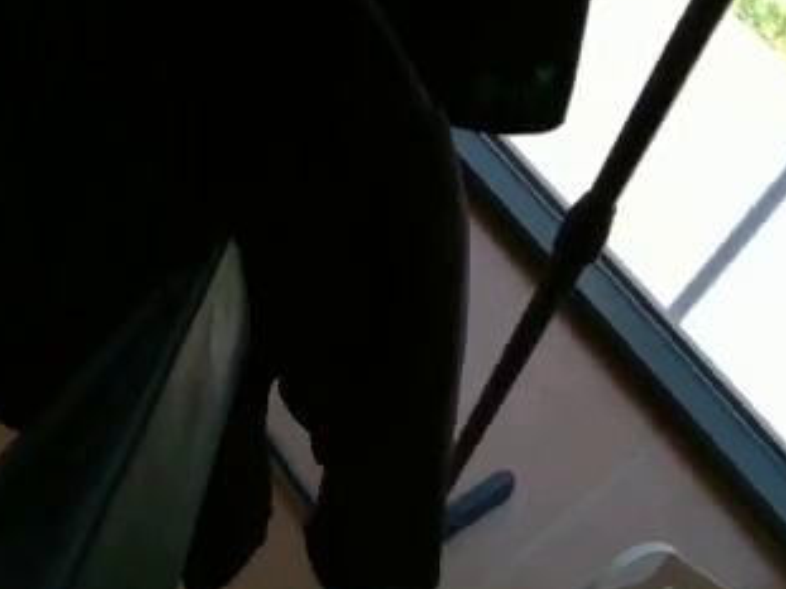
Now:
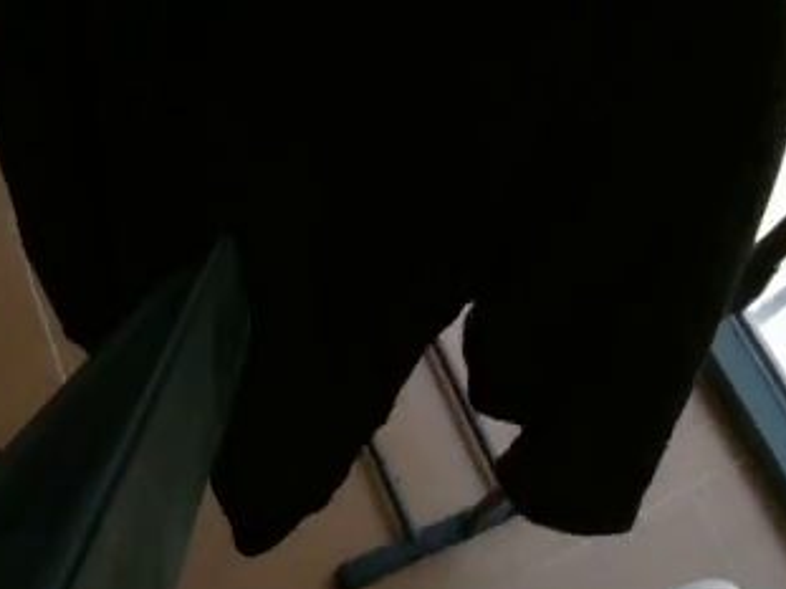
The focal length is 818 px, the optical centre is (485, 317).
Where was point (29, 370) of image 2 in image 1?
out of view
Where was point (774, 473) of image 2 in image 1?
[702, 441]
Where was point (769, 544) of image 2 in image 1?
[710, 510]
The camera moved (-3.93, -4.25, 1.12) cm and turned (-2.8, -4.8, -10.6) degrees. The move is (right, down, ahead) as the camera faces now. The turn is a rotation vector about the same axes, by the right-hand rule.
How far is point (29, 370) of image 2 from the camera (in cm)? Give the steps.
Match in image 1: out of view, so can't triangulate
Depth ≈ 114.1 cm
